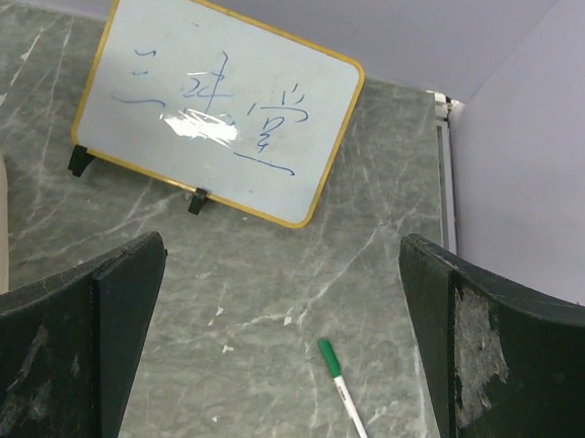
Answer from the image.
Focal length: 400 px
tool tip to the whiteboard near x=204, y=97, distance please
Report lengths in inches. 13.9
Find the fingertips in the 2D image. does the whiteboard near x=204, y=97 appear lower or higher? higher
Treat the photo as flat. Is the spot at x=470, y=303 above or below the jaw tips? below
